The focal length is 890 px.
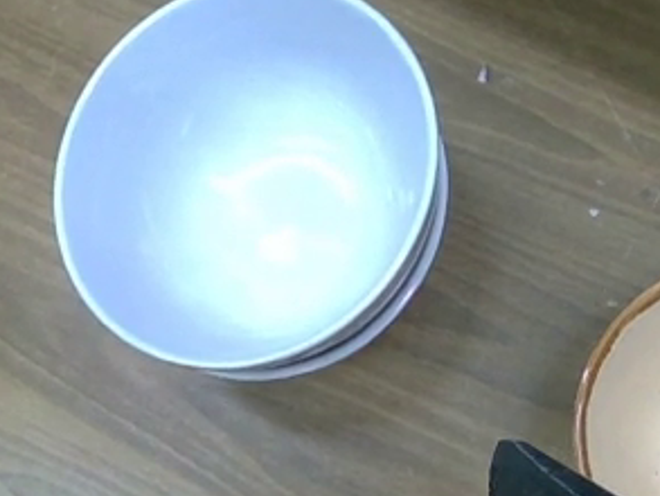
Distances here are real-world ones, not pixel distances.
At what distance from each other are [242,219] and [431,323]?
7.8 centimetres

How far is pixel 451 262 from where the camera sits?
0.326m

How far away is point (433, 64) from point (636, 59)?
7.2 cm

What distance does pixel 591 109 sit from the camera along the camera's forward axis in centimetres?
33.1

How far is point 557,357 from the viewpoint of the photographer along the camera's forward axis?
1.025ft

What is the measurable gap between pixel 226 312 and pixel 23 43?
0.175m

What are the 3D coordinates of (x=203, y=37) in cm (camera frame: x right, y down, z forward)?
(-3.9, -6.4, 27.8)

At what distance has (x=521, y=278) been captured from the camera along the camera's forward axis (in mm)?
321

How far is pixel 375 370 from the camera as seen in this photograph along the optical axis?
0.322 meters

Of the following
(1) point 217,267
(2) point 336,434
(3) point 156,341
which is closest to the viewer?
(3) point 156,341

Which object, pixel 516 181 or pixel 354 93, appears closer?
pixel 354 93

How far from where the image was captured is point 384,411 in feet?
1.043

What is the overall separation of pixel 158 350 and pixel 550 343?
5.65 inches

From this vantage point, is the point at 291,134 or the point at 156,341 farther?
the point at 291,134

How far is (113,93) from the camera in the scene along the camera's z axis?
0.275 m

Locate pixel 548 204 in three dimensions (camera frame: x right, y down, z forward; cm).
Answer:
(7.7, -1.5, 32.5)

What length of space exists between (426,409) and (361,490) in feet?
0.123

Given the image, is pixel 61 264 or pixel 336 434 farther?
pixel 61 264

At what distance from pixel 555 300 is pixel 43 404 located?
19.9 centimetres

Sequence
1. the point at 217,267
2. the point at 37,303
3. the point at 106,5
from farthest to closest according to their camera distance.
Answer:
the point at 106,5
the point at 37,303
the point at 217,267

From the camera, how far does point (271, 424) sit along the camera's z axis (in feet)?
1.062

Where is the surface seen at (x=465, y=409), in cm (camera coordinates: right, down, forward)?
(4.8, 5.7, 31.3)

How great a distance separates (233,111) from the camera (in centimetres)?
29.3
